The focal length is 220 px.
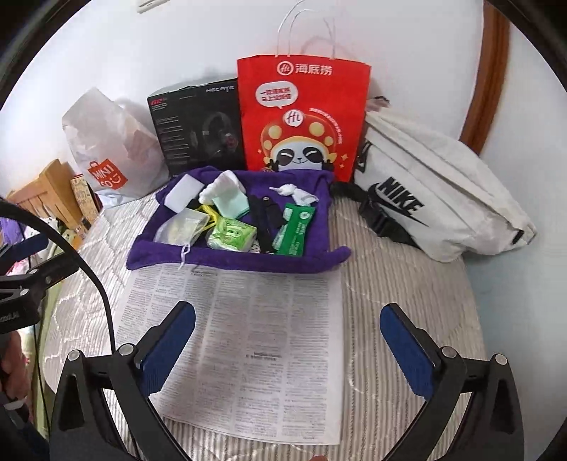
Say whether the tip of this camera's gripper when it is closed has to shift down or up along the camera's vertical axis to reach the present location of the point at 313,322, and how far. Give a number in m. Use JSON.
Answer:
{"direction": "down", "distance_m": 0.077}

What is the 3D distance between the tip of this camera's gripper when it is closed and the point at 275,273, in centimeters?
21.4

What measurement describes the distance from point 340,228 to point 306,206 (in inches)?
3.00

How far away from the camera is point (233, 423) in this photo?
19.8 cm

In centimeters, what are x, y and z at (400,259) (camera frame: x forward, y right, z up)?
(35.7, 20.3, -3.4)

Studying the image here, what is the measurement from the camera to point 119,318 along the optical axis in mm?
279

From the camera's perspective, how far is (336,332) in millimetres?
280

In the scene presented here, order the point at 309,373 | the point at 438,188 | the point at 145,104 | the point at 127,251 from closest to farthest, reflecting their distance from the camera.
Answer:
the point at 309,373 < the point at 438,188 < the point at 127,251 < the point at 145,104

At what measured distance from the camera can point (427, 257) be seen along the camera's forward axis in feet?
1.18

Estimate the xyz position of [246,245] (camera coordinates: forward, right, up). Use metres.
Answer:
(0.342, -0.066, -0.006)

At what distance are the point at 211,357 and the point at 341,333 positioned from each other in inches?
7.22

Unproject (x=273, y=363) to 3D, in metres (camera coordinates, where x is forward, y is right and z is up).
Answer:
(0.256, -0.020, -0.161)

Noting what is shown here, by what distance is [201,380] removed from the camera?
0.769 feet

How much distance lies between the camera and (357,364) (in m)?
0.25

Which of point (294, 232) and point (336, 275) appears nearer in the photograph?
point (336, 275)

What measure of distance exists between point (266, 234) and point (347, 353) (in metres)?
0.23

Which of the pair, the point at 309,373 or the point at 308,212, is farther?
the point at 308,212

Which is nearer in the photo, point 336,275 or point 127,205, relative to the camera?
point 336,275

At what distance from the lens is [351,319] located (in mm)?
294

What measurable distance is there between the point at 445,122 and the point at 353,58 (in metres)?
0.30

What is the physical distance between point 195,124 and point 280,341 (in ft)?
1.42

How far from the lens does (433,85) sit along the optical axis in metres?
0.34

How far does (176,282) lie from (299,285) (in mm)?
205

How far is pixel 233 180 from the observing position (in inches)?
16.80

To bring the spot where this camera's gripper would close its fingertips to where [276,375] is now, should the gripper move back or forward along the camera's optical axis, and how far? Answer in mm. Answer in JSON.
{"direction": "forward", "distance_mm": 116}

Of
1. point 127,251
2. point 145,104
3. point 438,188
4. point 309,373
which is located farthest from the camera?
point 145,104

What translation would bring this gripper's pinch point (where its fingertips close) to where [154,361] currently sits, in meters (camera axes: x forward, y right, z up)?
(-0.067, -0.051, -0.009)
